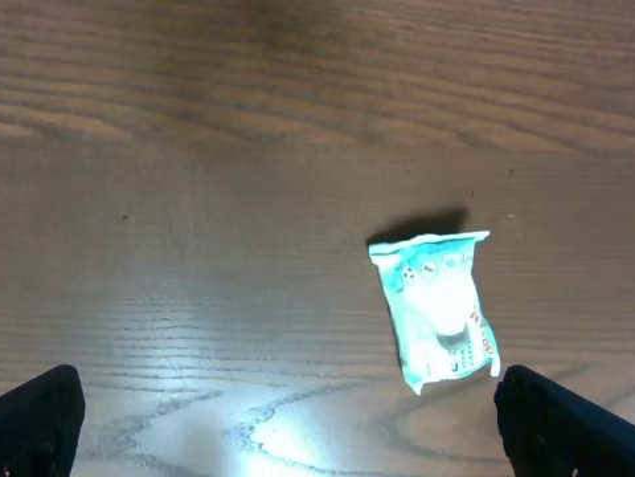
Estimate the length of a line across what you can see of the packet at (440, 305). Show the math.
True span ~ 10.9 cm
Edges: (427, 235), (454, 378)
Apparent span = sqrt((454 - 427)**2 + (378 - 235)**2) = 146 px
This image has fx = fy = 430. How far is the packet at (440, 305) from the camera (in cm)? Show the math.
Distance from the camera = focal length * true span / apparent span = 430 * 10.9 / 146 = 32.1 cm
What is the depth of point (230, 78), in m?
0.305
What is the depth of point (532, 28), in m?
0.338
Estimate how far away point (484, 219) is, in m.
0.340
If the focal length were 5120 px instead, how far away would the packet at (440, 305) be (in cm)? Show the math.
Distance from the camera = focal length * true span / apparent span = 5120 * 10.9 / 146 = 382.2 cm
